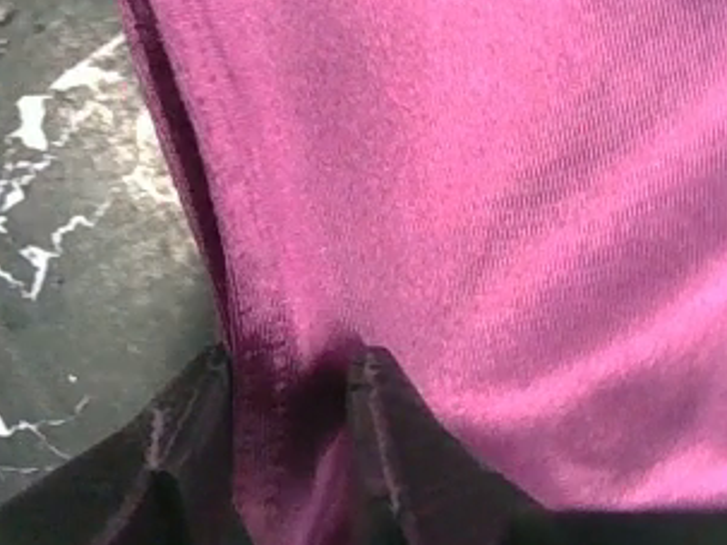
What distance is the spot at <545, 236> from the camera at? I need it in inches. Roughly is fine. Approx. 6 in
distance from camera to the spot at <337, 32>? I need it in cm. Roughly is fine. Approx. 14 cm
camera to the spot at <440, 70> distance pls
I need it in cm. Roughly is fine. Approx. 14 cm
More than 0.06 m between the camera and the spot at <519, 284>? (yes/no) Yes
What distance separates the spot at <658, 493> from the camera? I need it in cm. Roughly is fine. Approx. 16 cm
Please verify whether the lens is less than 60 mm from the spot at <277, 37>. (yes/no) No
